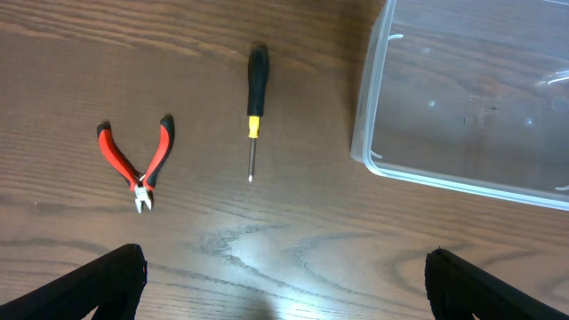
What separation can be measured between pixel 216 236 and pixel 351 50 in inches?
10.54

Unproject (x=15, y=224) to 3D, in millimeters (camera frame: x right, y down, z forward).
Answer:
(-311, 74, 328)

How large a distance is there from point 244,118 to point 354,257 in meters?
0.207

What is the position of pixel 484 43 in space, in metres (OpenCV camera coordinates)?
(0.235, -0.139, 0.339)

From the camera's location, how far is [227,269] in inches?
13.17

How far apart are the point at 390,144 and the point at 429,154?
48 mm

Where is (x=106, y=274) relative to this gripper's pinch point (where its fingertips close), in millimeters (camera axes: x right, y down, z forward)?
(-47, -3, -19)

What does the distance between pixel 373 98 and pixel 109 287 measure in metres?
0.221

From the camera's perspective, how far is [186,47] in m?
0.332

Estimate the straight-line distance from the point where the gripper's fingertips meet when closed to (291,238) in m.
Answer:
0.248

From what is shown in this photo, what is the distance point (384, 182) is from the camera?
1.112 ft

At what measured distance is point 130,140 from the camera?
33.1 centimetres

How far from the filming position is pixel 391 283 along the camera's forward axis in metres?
0.340

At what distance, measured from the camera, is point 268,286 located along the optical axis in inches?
13.22

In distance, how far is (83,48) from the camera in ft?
1.080

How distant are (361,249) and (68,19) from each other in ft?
1.416

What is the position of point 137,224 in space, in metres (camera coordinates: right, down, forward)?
(-0.173, 0.074, 0.331)

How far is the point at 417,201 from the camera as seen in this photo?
0.339 meters

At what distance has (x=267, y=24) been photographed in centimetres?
33.3

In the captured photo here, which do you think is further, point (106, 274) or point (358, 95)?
point (358, 95)

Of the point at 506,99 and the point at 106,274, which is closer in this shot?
the point at 106,274

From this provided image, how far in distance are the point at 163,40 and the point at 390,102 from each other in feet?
0.897

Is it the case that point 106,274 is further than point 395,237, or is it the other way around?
point 395,237

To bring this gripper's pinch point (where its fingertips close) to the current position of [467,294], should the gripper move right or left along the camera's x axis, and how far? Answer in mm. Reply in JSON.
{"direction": "right", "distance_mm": 47}

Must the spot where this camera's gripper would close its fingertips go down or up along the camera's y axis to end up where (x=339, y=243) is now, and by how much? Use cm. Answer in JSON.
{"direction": "down", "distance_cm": 6.3}
